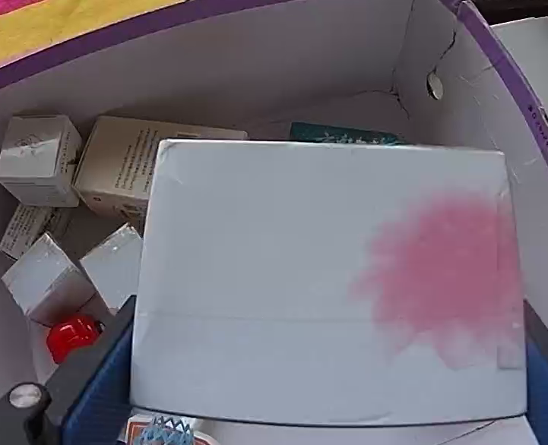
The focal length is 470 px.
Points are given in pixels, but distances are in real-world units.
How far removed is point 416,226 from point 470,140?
169 millimetres

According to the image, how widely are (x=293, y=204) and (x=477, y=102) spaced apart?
0.549ft

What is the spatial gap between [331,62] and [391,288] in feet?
0.697

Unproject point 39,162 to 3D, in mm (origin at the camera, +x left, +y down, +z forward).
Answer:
(128, -29, 231)

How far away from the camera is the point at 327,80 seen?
29.2 centimetres

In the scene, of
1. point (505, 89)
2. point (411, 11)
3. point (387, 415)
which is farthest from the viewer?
point (411, 11)

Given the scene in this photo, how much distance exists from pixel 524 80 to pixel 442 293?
0.454 feet

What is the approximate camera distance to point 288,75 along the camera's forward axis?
0.913 feet

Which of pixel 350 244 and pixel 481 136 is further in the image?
pixel 481 136

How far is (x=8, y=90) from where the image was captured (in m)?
0.224

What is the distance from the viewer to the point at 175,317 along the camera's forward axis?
9.8 cm

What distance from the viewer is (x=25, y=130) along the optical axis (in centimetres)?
23.8

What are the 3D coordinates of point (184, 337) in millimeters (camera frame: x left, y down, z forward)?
(19, 25, 97)

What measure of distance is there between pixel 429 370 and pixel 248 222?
5.0 cm

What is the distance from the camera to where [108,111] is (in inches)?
10.43

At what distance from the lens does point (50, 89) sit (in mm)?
234

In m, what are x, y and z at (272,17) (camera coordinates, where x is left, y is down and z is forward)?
(0.003, -0.107, 0.230)

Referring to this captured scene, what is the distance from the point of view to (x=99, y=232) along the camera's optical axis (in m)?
0.277

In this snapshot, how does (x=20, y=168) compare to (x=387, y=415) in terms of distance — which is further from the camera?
(x=20, y=168)

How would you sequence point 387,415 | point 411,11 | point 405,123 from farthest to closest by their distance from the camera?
point 405,123 → point 411,11 → point 387,415

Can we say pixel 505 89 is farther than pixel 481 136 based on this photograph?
No

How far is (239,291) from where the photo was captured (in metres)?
0.099

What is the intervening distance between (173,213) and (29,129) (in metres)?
0.184
